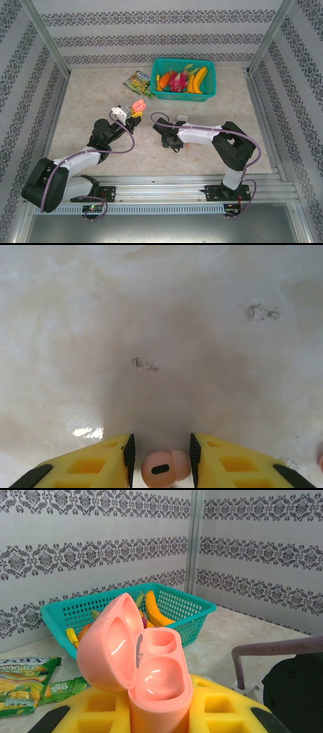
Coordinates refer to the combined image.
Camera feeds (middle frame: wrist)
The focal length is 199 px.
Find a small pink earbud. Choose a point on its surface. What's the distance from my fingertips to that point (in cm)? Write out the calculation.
Where the fingertips would meet: pixel (163, 443), depth ≈ 9.3 cm
Small pink earbud: pixel (164, 470), depth ≈ 8.6 cm
Forward = object depth − fingertip depth = 8.6 − 9.3 = -0.7 cm
Right of the fingertips ≈ 0.1 cm
Down from the fingertips ≈ 0.9 cm
Straight-line distance = √(forward² + right² + down²) = √((-0.7)² + 0.1² + 0.9²) = 1.1 cm
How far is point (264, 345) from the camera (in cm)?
8.3
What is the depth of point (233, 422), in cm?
9.0
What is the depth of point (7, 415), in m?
0.095
